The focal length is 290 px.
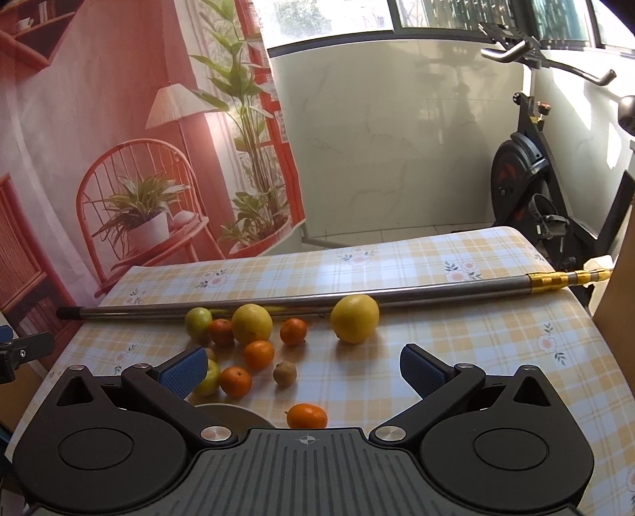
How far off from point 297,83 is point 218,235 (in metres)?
0.790

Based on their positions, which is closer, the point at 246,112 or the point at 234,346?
the point at 234,346

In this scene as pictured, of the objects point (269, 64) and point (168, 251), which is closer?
point (168, 251)

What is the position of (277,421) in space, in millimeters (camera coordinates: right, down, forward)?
(-29, 156, 295)

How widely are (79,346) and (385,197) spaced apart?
139.5 cm

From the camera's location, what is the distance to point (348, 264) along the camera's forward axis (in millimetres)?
508

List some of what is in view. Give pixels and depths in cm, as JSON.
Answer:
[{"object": "exercise bike", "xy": [528, 187], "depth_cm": 81.9}, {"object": "orange", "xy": [306, 416], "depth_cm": 26.2}, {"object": "big lemon", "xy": [354, 318], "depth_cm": 34.0}]

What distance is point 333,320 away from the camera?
355 mm

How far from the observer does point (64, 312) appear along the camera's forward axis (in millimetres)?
545

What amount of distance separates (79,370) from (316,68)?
142.0 centimetres

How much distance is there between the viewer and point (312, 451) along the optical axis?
0.053 metres

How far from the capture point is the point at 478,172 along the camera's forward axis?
49.51 inches

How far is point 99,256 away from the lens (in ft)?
2.292

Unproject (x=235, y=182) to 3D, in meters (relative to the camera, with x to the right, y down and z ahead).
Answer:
(-0.251, -0.351, 1.037)

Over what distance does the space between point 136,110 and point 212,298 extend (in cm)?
63.8

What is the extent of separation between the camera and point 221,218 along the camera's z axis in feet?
3.385

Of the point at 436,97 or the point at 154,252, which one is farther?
the point at 436,97

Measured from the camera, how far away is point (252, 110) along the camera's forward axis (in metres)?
0.999
